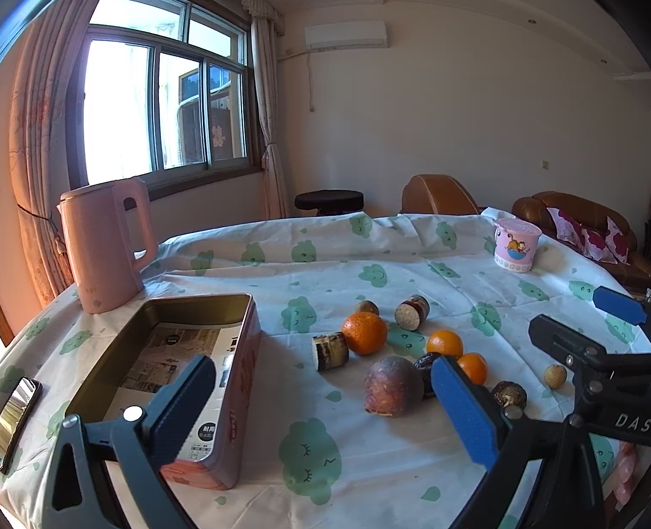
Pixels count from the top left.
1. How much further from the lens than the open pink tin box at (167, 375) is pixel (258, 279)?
Around 19.3cm.
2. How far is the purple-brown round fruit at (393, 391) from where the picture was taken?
Around 16.3cm.
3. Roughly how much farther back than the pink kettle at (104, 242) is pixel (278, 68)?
Around 183.7cm.
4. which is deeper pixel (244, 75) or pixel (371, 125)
Pixel (371, 125).
